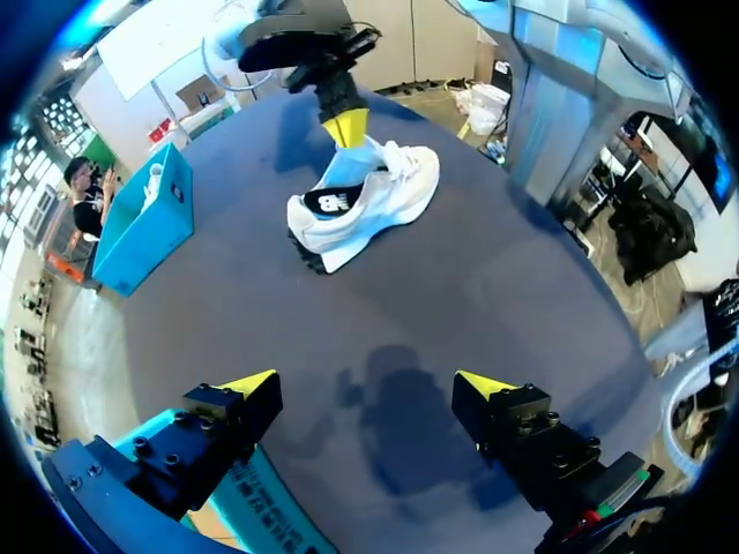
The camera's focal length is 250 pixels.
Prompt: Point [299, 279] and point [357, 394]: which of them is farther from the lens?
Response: point [299, 279]

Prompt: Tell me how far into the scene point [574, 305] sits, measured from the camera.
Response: 29 centimeters

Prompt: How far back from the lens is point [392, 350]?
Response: 31 centimeters

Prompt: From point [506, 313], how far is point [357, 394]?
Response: 24 centimeters

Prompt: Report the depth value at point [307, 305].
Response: 35 centimeters

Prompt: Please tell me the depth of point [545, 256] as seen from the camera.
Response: 33 centimeters

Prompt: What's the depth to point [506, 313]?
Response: 31 centimeters

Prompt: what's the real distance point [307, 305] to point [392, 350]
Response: 14 centimeters

